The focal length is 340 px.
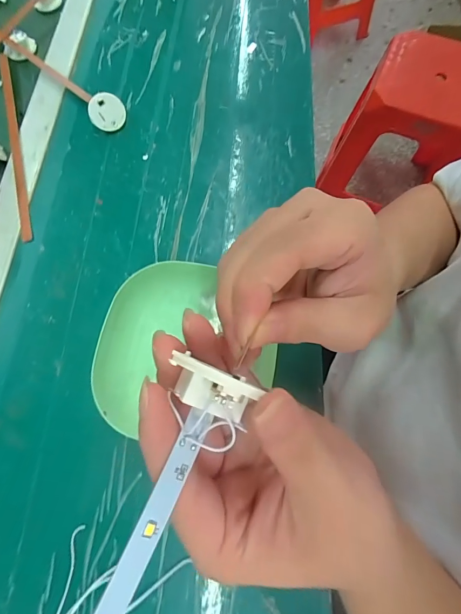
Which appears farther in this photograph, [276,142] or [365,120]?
[365,120]

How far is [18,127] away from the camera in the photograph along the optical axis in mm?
369

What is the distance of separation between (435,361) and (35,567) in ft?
1.114

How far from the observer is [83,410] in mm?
305

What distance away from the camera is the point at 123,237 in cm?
33.5

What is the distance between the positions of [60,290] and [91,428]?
0.127 m

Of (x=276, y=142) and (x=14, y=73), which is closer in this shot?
(x=276, y=142)

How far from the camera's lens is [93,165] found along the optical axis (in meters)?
0.353

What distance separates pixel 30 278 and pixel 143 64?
29.9cm

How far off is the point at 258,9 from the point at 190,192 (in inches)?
12.14

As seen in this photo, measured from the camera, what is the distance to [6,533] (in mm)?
283

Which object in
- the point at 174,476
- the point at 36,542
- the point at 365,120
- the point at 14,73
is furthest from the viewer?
the point at 365,120

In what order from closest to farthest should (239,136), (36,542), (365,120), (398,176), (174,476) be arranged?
(174,476), (36,542), (239,136), (365,120), (398,176)

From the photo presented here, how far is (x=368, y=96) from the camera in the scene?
0.750m

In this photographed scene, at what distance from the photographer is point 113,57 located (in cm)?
39.5

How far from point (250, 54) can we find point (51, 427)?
0.478 metres

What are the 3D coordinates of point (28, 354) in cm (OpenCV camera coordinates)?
(-17.9, 3.6, 31.1)

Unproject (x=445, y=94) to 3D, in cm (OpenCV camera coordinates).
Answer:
(57.7, -57.8, 82.2)

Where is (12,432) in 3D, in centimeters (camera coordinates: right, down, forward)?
(-17.9, 9.7, 29.8)

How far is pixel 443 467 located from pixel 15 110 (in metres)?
0.562

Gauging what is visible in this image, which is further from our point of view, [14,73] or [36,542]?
[14,73]

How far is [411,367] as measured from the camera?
0.316 metres

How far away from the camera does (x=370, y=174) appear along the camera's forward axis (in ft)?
3.898
